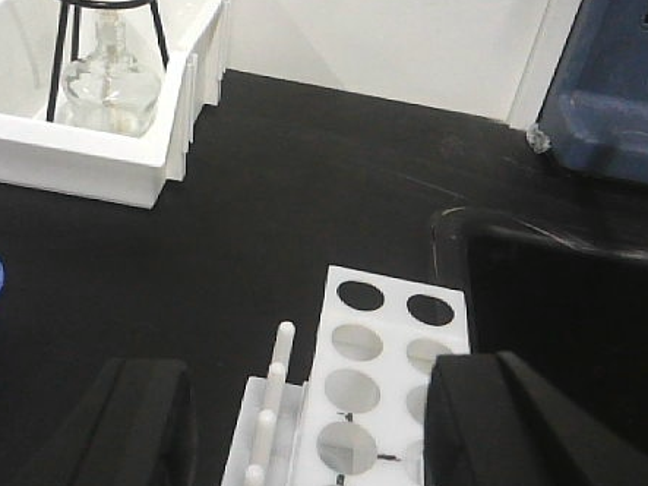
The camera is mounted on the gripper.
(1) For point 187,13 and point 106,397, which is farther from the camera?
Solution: Point 187,13
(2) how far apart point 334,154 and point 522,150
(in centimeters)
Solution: 19.4cm
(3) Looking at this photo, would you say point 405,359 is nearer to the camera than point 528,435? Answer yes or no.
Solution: No
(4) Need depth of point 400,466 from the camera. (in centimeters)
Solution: 27.4cm
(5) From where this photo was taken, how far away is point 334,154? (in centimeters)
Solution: 64.5cm
